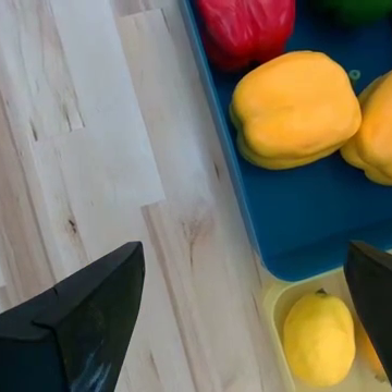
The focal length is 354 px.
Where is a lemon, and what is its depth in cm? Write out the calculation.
Location: (317, 340)
Edges: (282, 338), (354, 338)
Size in the image = 354 − 282 = 72 px
Real size ≈ 4.9 cm
Depth = focal length × real size ÷ size in the image = 354 × 4.9 ÷ 72 = 24.1 cm
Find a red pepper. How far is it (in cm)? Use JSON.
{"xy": [243, 27], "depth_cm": 22.4}
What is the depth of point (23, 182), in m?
0.263
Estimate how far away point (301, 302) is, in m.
0.258
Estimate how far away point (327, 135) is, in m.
0.218
